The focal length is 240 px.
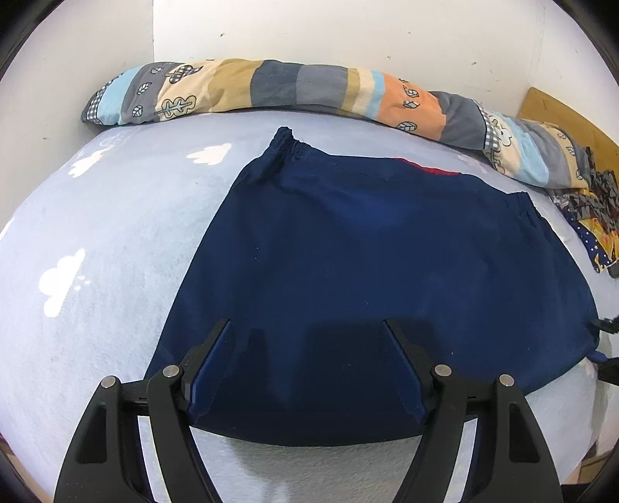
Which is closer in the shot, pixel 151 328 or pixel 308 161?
pixel 151 328

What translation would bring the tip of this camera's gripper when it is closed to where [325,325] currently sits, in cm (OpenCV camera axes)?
(1.2, 1.0, 2.7)

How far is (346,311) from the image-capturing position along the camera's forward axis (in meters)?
0.166

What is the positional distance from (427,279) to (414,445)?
0.446ft

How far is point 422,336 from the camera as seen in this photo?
6.16 inches

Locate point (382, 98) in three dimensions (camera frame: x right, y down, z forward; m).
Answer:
(0.177, -0.382, 0.453)

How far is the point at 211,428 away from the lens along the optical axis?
10.9 cm

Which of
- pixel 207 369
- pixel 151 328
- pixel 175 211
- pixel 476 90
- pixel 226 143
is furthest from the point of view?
pixel 476 90

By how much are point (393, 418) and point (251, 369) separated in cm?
9.5

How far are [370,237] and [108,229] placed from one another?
30.9 centimetres

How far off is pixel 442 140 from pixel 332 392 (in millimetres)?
632

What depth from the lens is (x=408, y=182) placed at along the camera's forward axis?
0.920 feet

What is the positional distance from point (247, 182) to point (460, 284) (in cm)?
24.3

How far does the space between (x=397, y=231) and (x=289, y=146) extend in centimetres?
17.1

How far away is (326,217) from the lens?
0.740 ft

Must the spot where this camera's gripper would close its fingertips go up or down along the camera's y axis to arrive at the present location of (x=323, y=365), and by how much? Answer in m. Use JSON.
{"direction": "down", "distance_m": 0.032}

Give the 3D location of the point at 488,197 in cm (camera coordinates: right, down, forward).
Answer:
(28.2, -9.7, 28.4)

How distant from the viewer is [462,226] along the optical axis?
0.766 feet

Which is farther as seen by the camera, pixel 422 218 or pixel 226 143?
pixel 226 143

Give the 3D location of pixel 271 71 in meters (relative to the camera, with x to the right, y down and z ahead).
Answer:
(-0.088, -0.455, 0.441)

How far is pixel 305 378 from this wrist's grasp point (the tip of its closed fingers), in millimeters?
39

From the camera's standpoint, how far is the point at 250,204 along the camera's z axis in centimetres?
22.5

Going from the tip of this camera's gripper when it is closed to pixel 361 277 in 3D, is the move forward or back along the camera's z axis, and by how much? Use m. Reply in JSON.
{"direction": "forward", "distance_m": 0.055}

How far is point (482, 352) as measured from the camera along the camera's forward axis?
14.6 centimetres

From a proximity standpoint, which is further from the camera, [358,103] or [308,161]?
[358,103]

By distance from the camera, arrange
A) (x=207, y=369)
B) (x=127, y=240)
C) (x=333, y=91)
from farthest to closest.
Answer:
(x=333, y=91), (x=127, y=240), (x=207, y=369)

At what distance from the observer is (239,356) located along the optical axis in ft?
0.450
